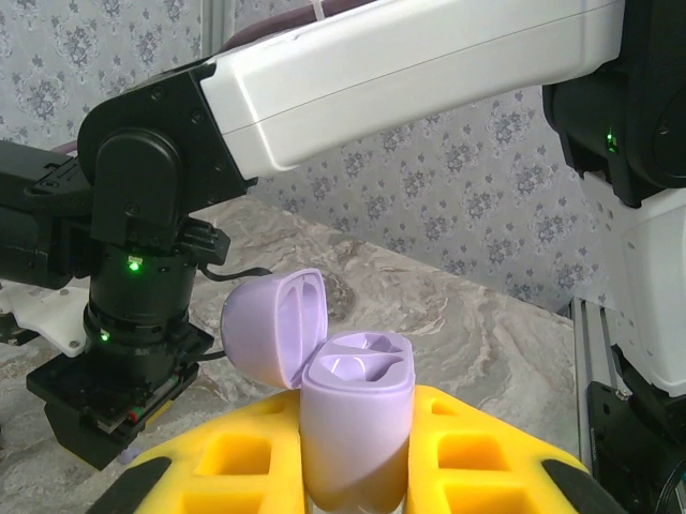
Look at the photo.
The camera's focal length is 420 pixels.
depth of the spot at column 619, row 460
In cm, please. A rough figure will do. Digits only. 39
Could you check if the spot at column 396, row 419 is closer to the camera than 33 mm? No.
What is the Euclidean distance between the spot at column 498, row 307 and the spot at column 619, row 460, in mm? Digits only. 254
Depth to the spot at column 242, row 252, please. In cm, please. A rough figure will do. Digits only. 62
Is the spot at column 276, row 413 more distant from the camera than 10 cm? No.
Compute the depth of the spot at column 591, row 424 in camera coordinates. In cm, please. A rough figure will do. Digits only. 44
